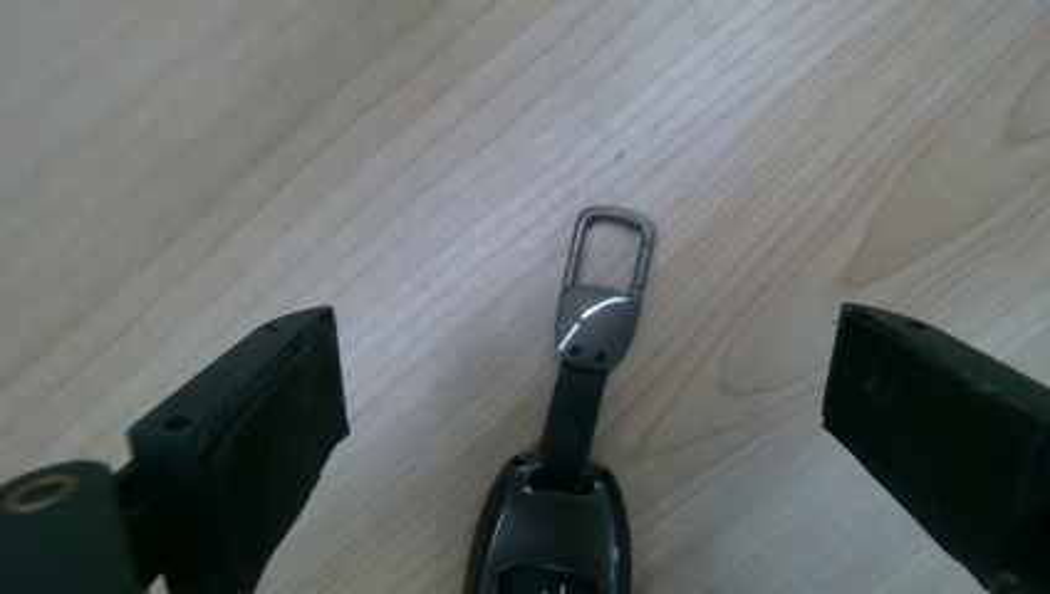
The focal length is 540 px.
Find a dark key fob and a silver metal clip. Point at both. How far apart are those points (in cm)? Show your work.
Dark key fob: at (553, 538), depth ≈ 13.1 cm
Silver metal clip: at (600, 313), depth ≈ 13.6 cm
Gap across the image ≈ 5.6 cm
Depth gap = 13.6 - 13.1 = 0.5 cm
Distance = √(gap across the image² + depth gap²) = √(5.6² + 0.5²) = 5.6 cm
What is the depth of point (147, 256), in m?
0.155
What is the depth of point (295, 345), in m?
0.078
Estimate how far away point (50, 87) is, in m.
0.159
